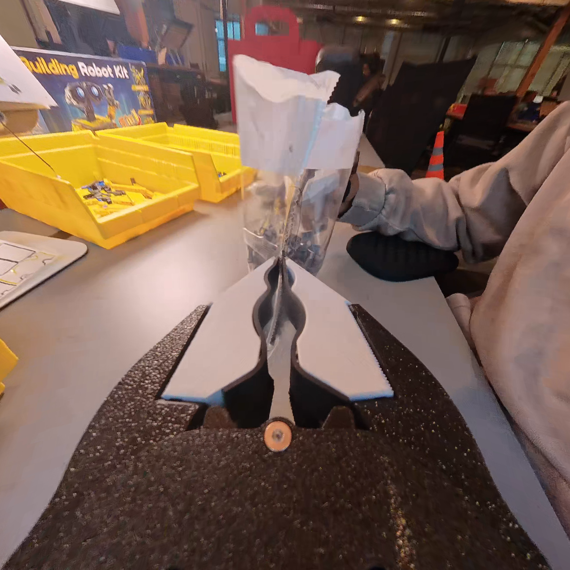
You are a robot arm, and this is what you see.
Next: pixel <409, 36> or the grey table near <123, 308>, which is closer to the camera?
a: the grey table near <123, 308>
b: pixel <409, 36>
a

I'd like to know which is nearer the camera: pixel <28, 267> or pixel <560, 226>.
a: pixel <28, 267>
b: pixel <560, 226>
b

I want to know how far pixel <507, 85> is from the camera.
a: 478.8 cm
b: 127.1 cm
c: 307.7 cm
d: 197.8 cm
a

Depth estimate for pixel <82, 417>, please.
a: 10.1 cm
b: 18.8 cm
b

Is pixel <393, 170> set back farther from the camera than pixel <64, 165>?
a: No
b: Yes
a

